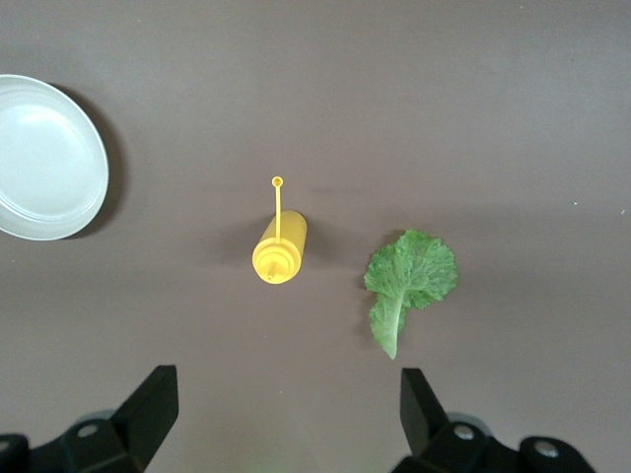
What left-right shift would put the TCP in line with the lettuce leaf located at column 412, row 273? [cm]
13.8 cm right, roughly.
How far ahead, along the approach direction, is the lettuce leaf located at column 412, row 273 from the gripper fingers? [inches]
Estimated 13.2 in.
